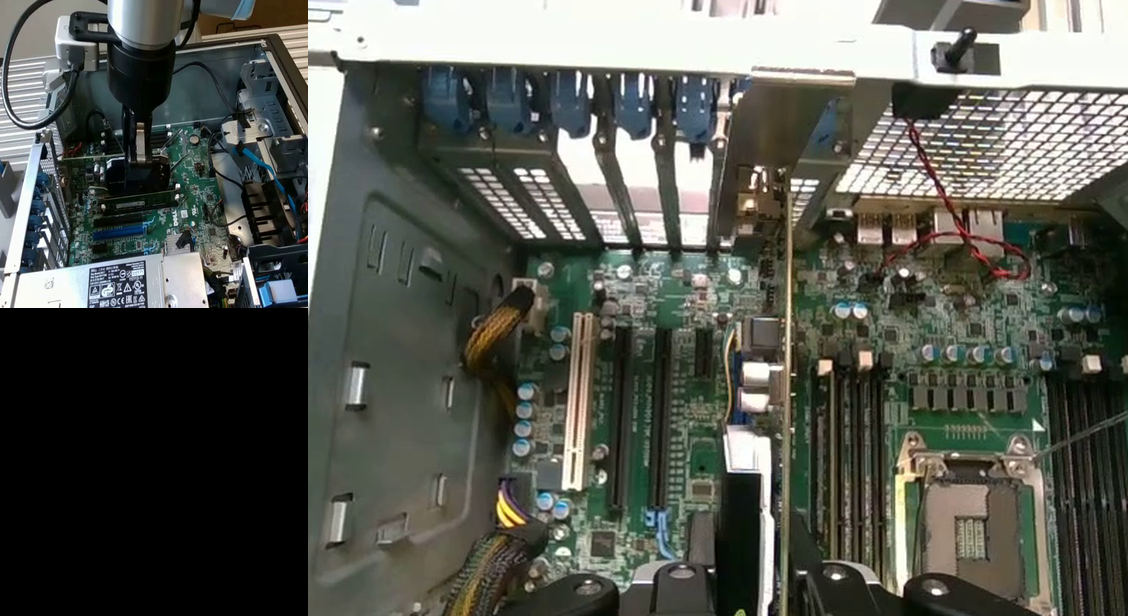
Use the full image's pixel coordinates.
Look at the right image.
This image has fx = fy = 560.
- distance from camera to the gpu at (x=743, y=520)? No need to be exact.
- Approximately 0.11 m.
- Identify the one closer to the camera: the point at (x=476, y=281) or the point at (x=1058, y=85).
- The point at (x=1058, y=85).
- What's the z-distance of the point at (x=688, y=509) from the camera? No need to be exact.
- Approximately 0.27 m.
- When you look at this picture and think about how far things are from the camera, which would you say is nearer, the point at (x=410, y=339) or the point at (x=626, y=408)?
- The point at (x=410, y=339).
- Say how far the empty processor socket at (x=969, y=520) is from the gpu at (x=743, y=520). No need to be exact.
- Approximately 0.21 m.
- From the camera's point of view, which is nearer: the point at (x=524, y=190) or the empty processor socket at (x=969, y=520)?
- The point at (x=524, y=190).
- How far would I have to move to get from the point at (x=688, y=509) to the point at (x=524, y=190) in a straight line? No need to be exact.
- Approximately 0.17 m.
